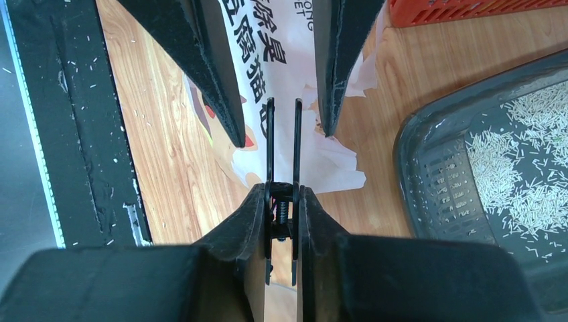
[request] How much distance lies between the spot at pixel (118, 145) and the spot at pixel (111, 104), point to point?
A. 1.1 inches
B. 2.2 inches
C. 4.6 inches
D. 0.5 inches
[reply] B. 2.2 inches
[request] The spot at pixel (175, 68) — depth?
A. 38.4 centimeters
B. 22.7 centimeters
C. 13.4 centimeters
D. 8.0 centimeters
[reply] A. 38.4 centimeters
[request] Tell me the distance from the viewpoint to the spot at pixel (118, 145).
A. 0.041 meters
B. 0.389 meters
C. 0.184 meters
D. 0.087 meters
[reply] B. 0.389 meters
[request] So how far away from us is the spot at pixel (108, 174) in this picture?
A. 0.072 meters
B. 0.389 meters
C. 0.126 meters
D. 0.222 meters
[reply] B. 0.389 meters
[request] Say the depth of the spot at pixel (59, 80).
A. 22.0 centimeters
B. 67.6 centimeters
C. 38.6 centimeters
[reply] C. 38.6 centimeters
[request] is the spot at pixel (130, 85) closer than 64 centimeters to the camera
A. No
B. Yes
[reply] B. Yes
